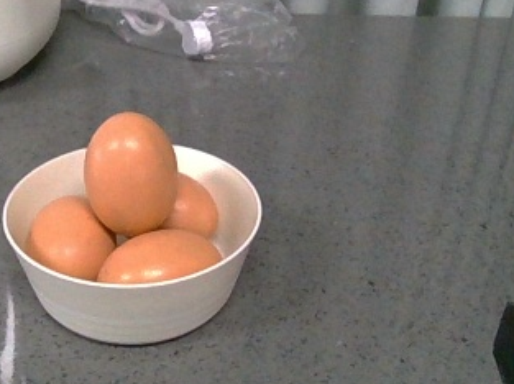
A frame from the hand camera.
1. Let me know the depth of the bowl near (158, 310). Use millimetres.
269 millimetres
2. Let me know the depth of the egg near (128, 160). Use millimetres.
285 millimetres
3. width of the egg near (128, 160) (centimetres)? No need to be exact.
4 centimetres
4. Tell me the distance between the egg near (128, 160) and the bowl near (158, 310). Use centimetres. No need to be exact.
7 centimetres
